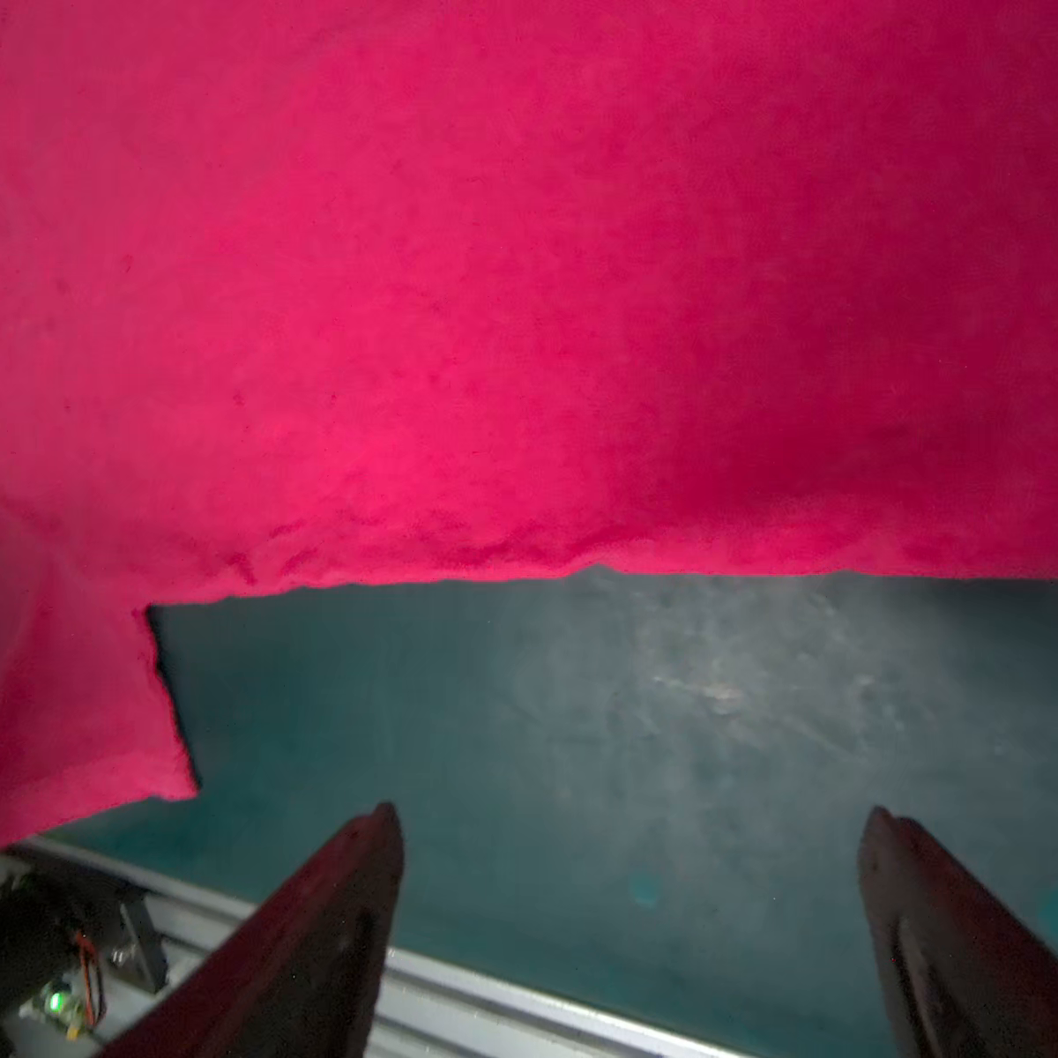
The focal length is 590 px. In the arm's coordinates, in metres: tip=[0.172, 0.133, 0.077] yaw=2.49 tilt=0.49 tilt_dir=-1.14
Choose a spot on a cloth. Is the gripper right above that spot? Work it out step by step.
Cloth: at (326, 292)
Going straight down, the gripper lands at: (724, 661)
Error right in the picture ≈ -0.129 m
Error up in the picture ≈ 0.092 m
Picture right, in the arm's axes = (cos(yaw), sin(yaw)) = (cos(2.49), sin(2.49)) = (-0.795, 0.606)
Picture up, in the arm's axes = (-sin(yaw), cos(yaw)) = (-0.606, -0.795)
Move = error right * picture right + error up * picture up = -0.129 * (-0.795, 0.606) + 0.092 * (-0.606, -0.795) = (0.047, -0.151) m
Goal = tip + move = (0.172, 0.133) + (0.047, -0.151) = (0.219, -0.018) m
Distance to move = sqrt(0.047^2 + (-0.151)^2) = 0.158 m
Lined up (within 0.02 m)? 0.158 >= 0.02, so no
